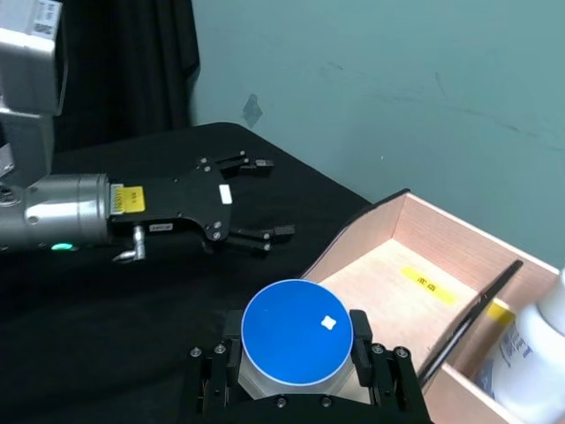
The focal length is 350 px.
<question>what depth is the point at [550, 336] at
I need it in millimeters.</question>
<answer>170 mm</answer>
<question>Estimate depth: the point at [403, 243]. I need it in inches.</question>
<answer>13.6 in</answer>
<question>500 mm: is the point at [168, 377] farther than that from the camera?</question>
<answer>No</answer>
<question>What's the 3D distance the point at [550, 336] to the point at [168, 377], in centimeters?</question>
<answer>28.0 cm</answer>
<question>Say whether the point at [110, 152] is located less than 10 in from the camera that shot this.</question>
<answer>No</answer>
